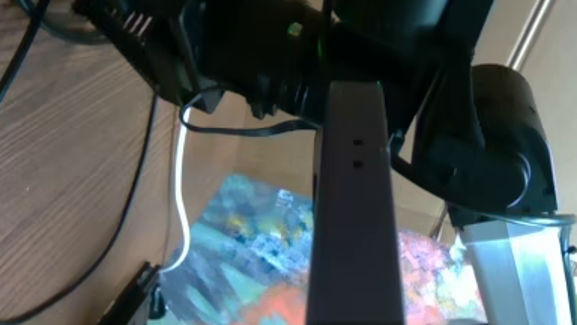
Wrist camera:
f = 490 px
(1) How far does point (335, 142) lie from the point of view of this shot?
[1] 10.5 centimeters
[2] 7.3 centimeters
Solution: 1
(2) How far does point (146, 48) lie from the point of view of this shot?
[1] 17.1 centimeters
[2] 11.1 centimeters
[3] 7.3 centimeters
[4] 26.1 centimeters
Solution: 4
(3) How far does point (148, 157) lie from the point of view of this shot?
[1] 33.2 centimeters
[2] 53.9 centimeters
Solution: 2
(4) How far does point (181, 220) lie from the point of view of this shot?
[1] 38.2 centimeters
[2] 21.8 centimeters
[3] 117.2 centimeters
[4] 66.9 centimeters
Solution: 4
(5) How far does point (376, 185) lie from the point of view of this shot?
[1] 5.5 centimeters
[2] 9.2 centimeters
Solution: 2
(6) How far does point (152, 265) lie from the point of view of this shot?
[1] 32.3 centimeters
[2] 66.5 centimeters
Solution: 2
